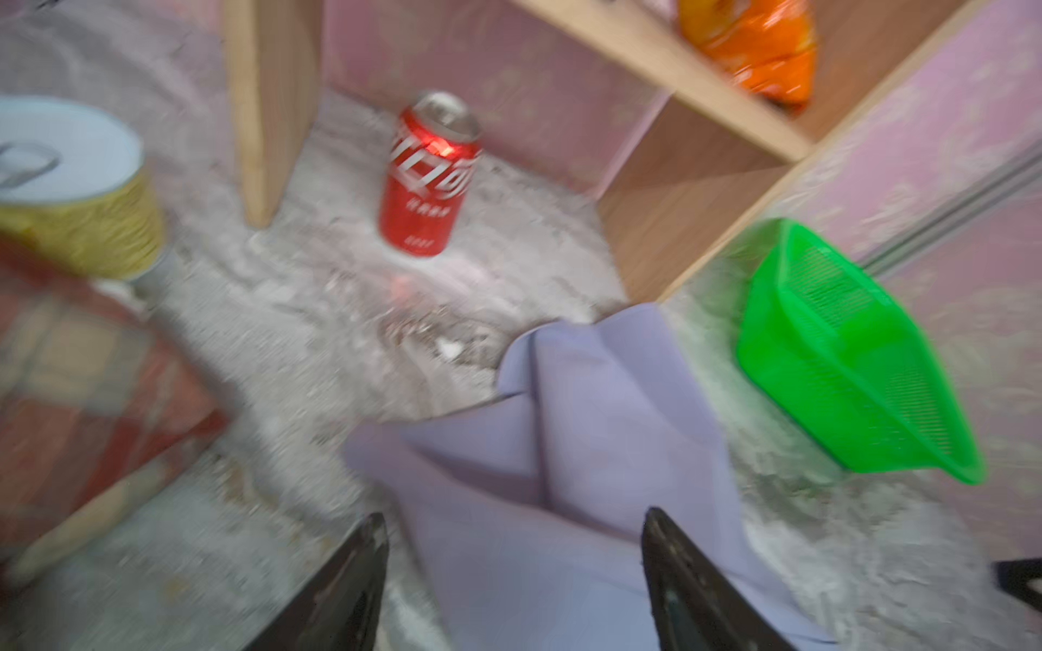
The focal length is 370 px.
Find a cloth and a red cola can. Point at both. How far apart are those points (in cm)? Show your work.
Cloth: at (602, 437), depth ≈ 27.6 cm
Red cola can: at (436, 150), depth ≈ 25.8 cm
Difference in the image plane ≈ 23.0 cm
Depth difference = 27.6 − 25.8 = 1.8 cm
Total distance = √(difference in the image plane² + depth difference²) = √(23.0² + 1.8²) = 23.1 cm
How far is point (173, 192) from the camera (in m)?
0.27
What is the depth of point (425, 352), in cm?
28.4
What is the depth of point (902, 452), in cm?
38.9
